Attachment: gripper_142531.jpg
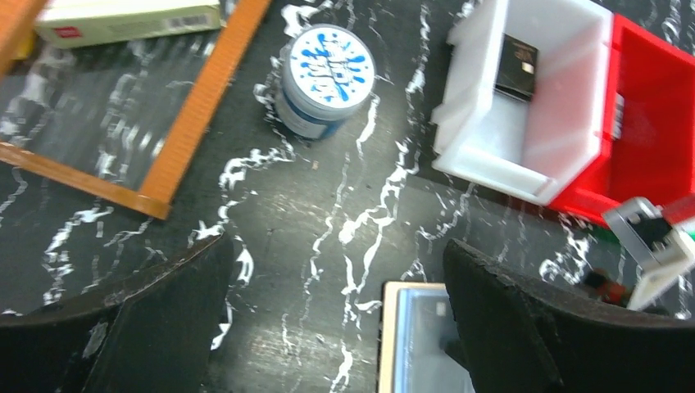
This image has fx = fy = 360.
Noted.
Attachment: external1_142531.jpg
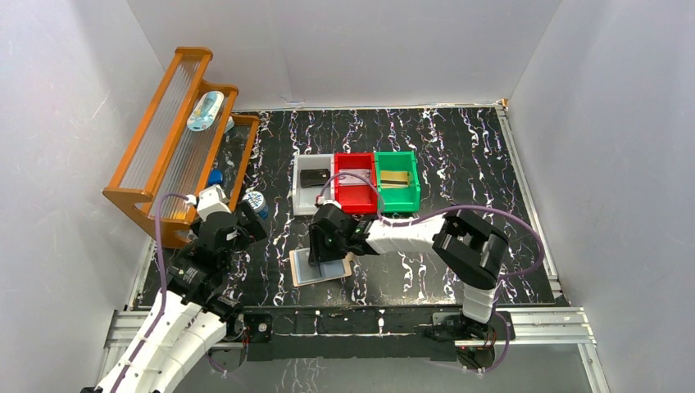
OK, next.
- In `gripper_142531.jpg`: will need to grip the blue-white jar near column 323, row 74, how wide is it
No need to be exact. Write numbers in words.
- nine centimetres
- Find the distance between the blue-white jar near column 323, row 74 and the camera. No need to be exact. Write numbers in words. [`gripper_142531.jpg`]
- twenty-four centimetres
